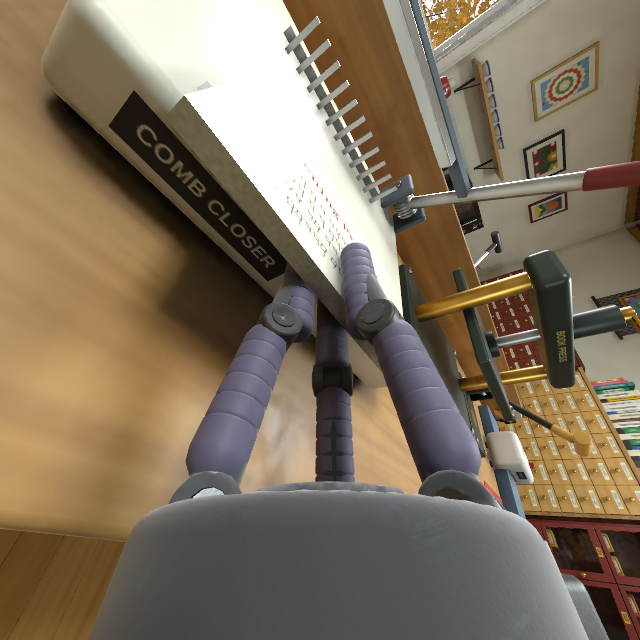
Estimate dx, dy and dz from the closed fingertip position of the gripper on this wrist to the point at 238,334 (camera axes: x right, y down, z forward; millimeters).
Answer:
(-49, 25, 23)

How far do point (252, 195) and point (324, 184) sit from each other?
0.090m

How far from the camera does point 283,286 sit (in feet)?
0.353

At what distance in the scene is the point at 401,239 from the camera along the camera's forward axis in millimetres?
544

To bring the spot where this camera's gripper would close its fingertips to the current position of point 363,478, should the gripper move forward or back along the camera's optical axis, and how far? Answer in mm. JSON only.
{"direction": "forward", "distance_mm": 86}

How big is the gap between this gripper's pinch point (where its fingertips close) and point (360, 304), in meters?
0.035

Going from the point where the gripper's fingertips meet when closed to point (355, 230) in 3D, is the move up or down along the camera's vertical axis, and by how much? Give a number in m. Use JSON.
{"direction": "up", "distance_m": 0.042}

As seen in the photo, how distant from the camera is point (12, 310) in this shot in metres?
0.082

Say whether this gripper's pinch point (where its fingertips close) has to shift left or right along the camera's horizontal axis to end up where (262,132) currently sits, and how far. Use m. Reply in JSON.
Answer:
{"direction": "left", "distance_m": 0.026}

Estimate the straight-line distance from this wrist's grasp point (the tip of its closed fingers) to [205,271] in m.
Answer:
0.067

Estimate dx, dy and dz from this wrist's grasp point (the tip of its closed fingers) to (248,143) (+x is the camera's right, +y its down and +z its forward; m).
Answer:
(-0.028, -0.040, -0.037)

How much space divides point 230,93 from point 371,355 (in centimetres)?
11.5

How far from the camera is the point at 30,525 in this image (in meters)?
0.074

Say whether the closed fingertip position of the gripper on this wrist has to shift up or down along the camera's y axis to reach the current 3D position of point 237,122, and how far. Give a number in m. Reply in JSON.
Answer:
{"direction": "up", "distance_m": 0.047}

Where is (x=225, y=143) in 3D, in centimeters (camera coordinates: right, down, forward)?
(-2.6, -4.9, 7.8)

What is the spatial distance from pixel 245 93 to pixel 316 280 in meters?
0.077

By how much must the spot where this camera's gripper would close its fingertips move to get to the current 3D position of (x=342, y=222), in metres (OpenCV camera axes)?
(0.009, -0.040, 0.035)

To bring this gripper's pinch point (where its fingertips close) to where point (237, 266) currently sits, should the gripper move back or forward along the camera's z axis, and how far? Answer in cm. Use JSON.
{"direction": "forward", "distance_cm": 3.8}

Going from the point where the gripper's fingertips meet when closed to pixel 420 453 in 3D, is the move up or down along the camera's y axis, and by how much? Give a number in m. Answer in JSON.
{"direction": "down", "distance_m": 0.045}

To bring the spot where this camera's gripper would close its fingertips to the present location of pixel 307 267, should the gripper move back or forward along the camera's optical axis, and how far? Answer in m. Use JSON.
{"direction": "back", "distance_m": 0.027}
